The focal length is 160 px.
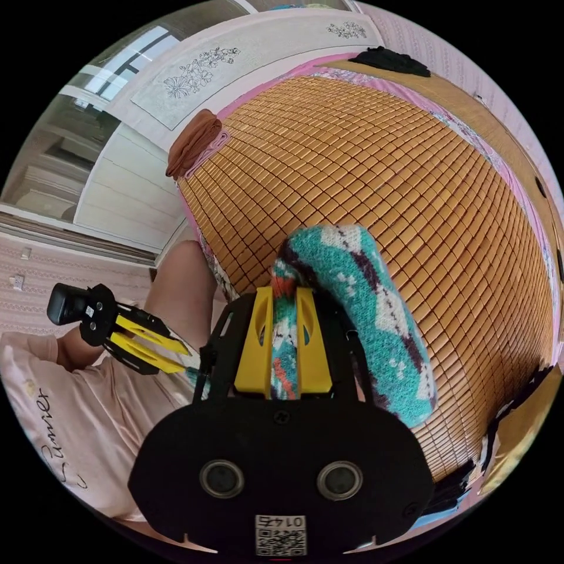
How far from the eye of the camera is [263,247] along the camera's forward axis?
341 millimetres

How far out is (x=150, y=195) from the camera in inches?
34.62

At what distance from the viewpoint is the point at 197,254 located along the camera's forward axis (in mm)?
431

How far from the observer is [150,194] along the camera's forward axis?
865mm

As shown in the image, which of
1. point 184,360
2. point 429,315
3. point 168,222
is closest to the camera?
point 429,315

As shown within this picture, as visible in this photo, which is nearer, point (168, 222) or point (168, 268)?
point (168, 268)

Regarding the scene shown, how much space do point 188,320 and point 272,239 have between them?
0.928 ft

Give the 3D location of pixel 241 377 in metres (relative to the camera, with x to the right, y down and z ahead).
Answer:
(-0.017, 0.037, 0.062)

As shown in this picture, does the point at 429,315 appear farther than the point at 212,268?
No

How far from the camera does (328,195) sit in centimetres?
30.4

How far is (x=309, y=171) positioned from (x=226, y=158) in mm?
318

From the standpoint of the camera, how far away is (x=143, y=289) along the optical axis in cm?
115.2

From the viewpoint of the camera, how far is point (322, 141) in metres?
0.323

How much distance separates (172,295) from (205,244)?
16.4 centimetres

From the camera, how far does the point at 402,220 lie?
255 millimetres

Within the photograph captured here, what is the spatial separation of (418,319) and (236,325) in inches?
12.09

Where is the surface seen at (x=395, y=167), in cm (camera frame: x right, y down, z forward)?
(25.7, -27.6, 26.3)

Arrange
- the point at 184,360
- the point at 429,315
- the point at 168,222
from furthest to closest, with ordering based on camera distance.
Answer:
the point at 168,222 > the point at 184,360 > the point at 429,315

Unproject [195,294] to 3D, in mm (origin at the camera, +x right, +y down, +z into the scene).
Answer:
(-228, 17, 398)

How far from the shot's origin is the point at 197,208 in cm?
44.4

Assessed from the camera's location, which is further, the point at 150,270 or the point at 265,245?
the point at 150,270

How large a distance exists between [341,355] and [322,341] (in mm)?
12

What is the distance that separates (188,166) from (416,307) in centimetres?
81.5
